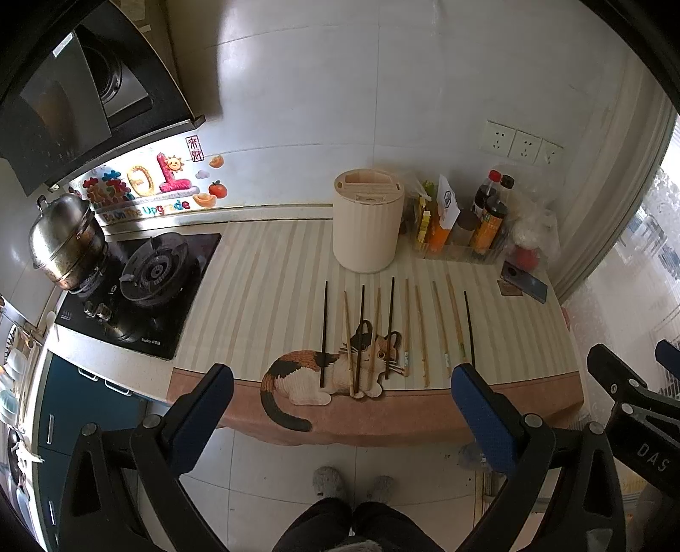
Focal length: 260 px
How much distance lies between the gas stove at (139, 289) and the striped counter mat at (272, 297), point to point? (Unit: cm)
Estimated: 35.6 centimeters.
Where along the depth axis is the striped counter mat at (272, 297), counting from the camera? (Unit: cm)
51.9 centimeters or so.
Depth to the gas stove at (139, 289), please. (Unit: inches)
It's roughly 19.9 inches from the lens.
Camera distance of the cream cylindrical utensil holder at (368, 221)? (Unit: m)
Roughly 0.442 meters.
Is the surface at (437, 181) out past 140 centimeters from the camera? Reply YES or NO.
NO
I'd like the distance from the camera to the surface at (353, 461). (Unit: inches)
Close to 34.0 inches.
